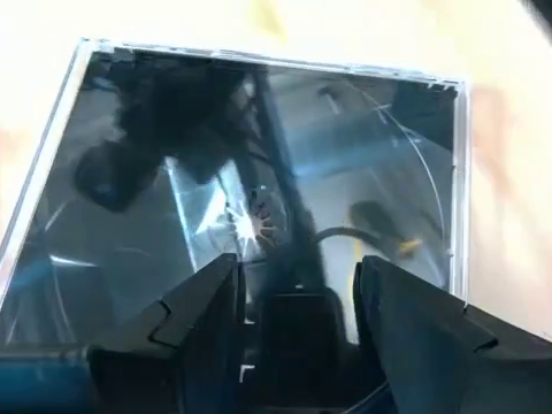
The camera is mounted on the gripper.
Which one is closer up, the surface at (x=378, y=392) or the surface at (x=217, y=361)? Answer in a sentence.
Of the surface at (x=217, y=361) and the surface at (x=378, y=392), the one nearer the lens is the surface at (x=217, y=361).
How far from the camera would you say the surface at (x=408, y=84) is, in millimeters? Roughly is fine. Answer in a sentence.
The depth of the surface at (x=408, y=84) is 137 millimetres.
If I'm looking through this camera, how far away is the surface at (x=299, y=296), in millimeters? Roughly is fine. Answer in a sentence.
From where the picture was taken, the surface at (x=299, y=296) is about 115 millimetres away.
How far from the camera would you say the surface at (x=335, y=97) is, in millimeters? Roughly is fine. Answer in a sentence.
Looking through the camera, the surface at (x=335, y=97) is about 136 millimetres away.
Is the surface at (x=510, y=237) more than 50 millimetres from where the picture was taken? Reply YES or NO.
YES.
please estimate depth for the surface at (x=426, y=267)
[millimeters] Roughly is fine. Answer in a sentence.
From the viewpoint of this photo, the surface at (x=426, y=267) is 118 millimetres away.
